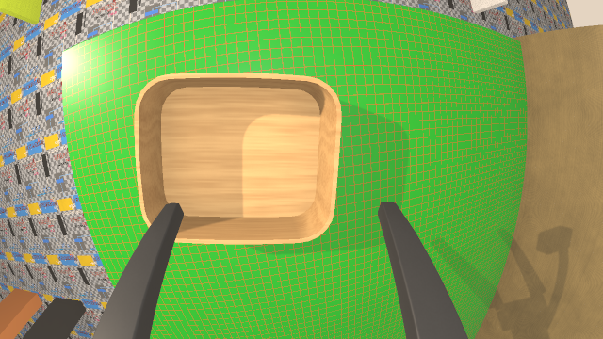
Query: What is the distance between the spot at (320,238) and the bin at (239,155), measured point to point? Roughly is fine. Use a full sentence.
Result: Measured point to point, the spot at (320,238) and the bin at (239,155) are 14 centimetres apart.
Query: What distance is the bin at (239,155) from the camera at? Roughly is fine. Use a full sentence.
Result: Seen from the camera, the bin at (239,155) lies at a depth of 24 centimetres.
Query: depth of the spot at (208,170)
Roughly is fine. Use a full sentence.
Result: The spot at (208,170) sits 24 centimetres from the camera.
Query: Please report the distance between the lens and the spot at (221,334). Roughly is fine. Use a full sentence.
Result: The spot at (221,334) has a depth from the camera of 29 centimetres.
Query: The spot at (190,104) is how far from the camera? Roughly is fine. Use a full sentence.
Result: The estimated depth of the spot at (190,104) from the camera is 22 centimetres.
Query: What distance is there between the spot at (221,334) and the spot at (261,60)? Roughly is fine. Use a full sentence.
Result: Taking depth into account, the spot at (221,334) and the spot at (261,60) are 37 centimetres apart.
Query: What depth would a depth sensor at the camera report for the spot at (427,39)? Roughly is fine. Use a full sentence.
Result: From the lens, the spot at (427,39) is about 26 centimetres away.
